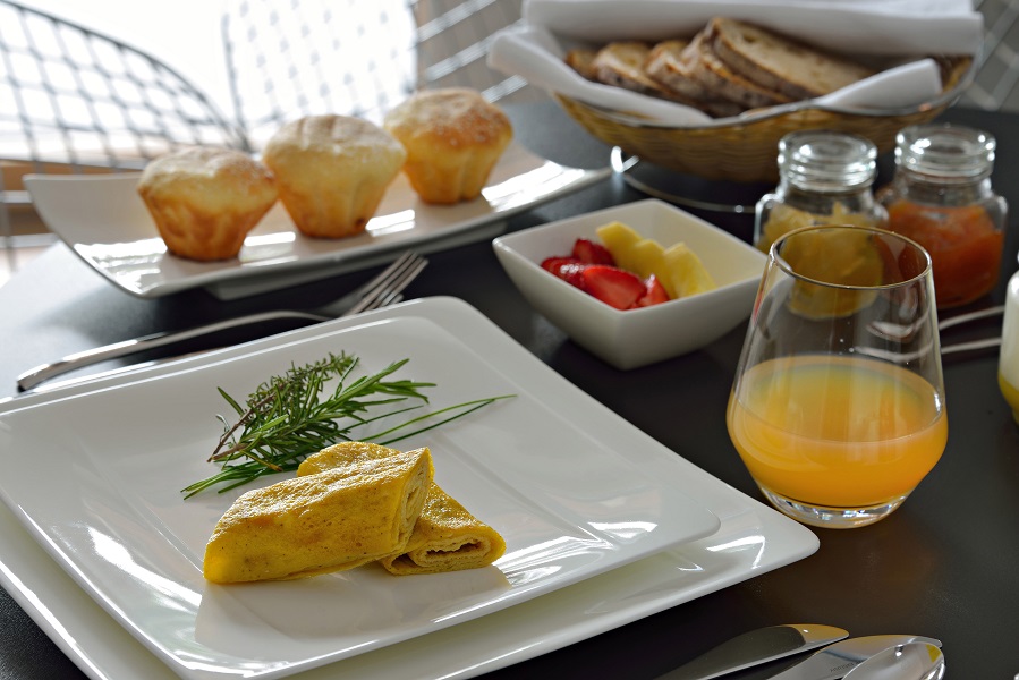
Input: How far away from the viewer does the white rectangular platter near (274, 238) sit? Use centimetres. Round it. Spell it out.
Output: ninety-one centimetres
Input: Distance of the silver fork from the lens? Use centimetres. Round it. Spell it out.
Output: eighty-three centimetres
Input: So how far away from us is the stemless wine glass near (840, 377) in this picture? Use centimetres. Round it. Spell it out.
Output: sixty-three centimetres
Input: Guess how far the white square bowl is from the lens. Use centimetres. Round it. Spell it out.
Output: seventy-six centimetres
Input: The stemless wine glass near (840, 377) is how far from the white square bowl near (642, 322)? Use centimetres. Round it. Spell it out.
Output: fifteen centimetres
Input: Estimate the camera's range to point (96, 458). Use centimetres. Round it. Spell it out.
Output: sixty-seven centimetres
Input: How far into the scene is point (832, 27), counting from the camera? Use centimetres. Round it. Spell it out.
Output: one hundred centimetres
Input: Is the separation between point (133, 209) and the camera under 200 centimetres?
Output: yes
